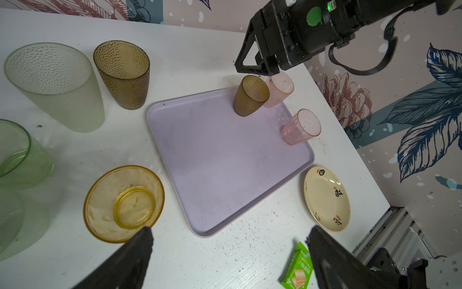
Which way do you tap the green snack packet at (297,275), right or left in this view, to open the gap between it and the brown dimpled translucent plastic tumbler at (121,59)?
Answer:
right
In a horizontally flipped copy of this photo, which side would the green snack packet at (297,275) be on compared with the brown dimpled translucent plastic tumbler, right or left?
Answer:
left
